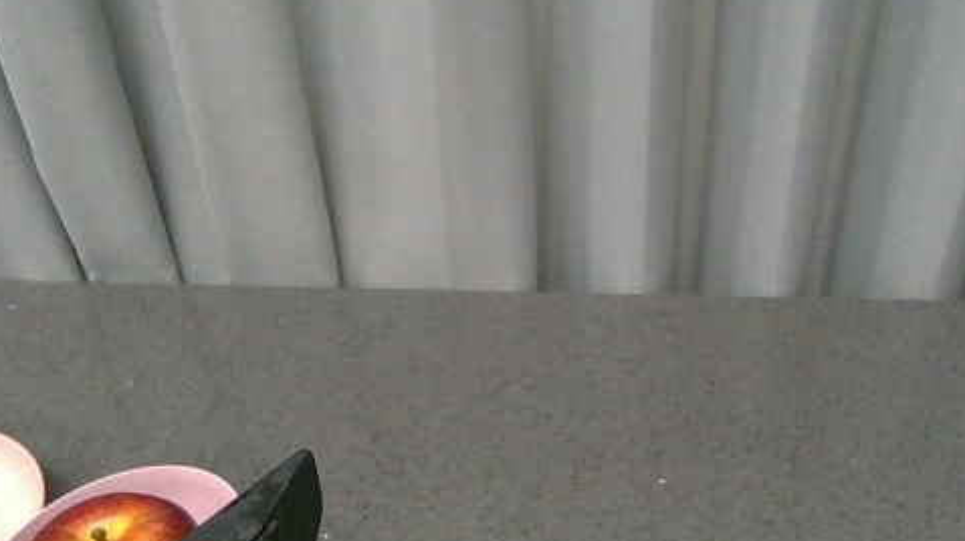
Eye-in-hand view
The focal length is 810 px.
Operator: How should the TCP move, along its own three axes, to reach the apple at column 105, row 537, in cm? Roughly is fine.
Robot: Left: 22cm, down: 21cm, forward: 19cm.
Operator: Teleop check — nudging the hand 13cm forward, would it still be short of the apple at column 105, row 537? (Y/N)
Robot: Y.
